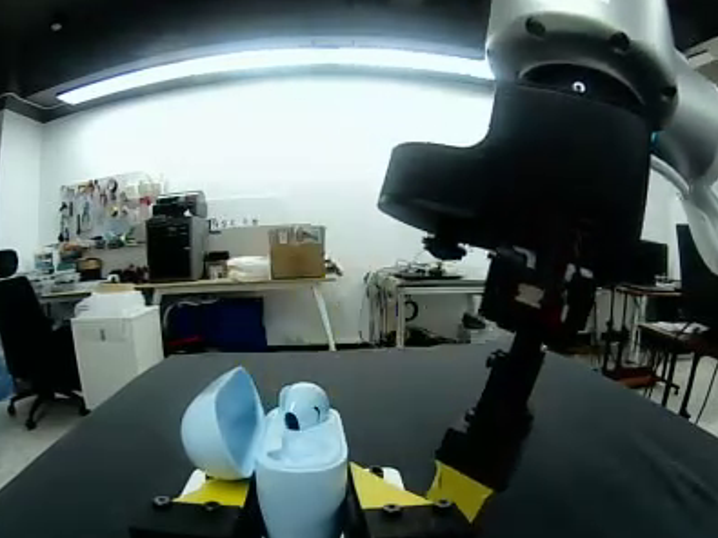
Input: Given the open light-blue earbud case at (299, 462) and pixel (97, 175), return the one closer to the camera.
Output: The open light-blue earbud case at (299, 462)
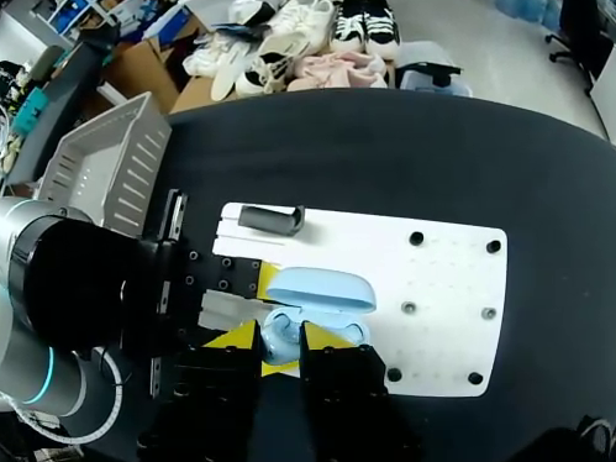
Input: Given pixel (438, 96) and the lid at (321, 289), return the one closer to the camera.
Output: The lid at (321, 289)
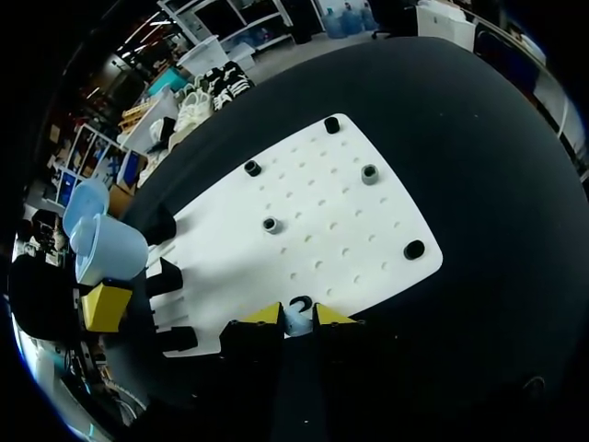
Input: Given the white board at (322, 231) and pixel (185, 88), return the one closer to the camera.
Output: The white board at (322, 231)
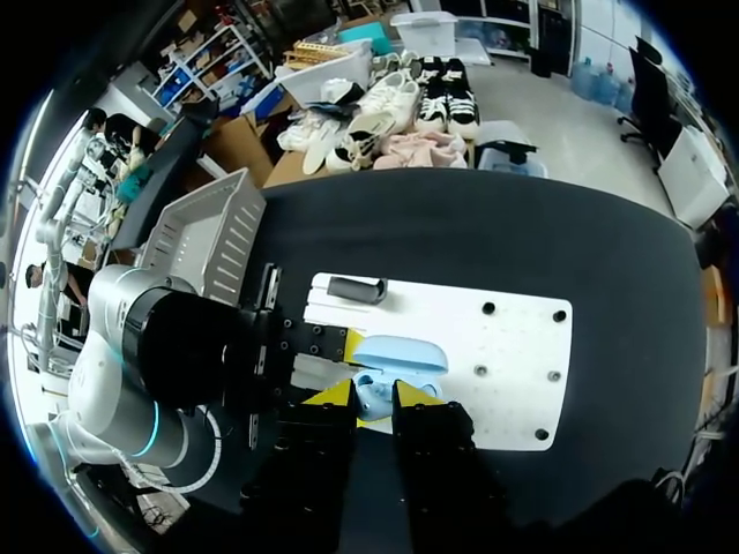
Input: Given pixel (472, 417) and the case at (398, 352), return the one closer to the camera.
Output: The case at (398, 352)
